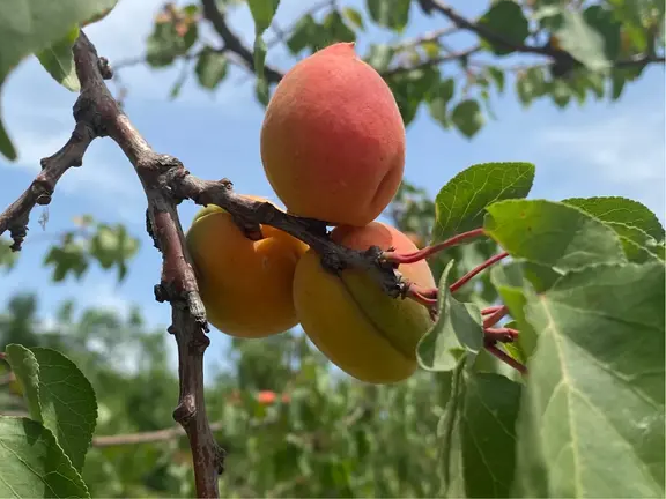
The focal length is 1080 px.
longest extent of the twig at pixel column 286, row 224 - 73 mm
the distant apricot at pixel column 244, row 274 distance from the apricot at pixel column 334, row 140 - 54 mm
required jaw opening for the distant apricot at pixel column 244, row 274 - 43 mm
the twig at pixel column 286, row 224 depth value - 303 mm
